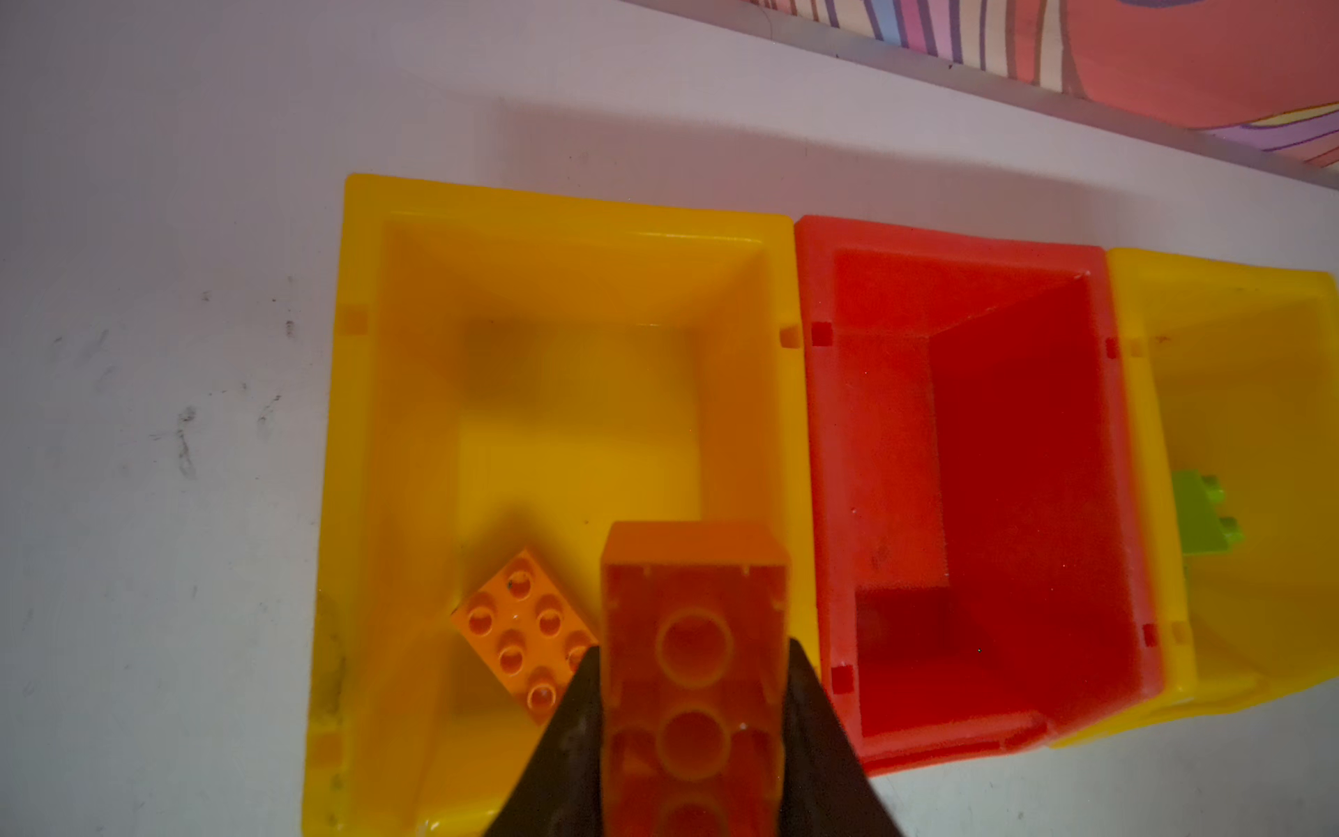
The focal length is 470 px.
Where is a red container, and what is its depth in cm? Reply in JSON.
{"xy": [987, 605], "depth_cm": 20.5}
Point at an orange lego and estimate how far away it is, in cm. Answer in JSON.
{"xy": [518, 620], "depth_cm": 16.5}
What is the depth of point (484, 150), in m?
0.204
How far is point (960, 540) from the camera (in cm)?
21.9
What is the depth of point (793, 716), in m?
0.070
